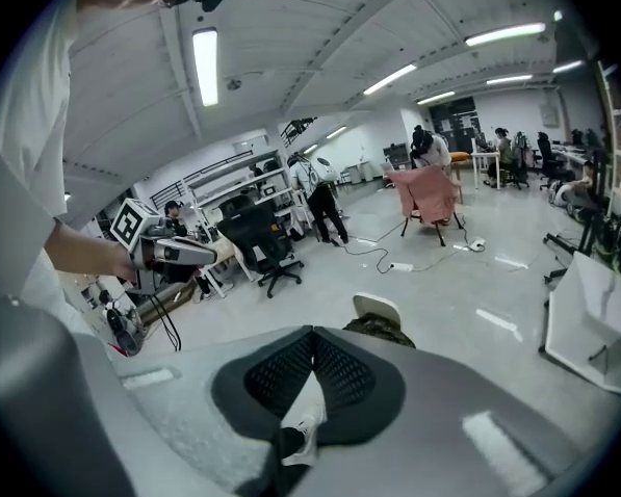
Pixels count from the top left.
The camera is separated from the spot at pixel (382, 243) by 197.2 centimetres.
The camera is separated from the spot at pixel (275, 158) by 321.5 centimetres.
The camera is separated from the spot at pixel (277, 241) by 163.7 centimetres.
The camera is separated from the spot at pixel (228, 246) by 204.6 centimetres.
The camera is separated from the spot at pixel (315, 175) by 193.5 centimetres.
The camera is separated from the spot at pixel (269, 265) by 168.1 centimetres.
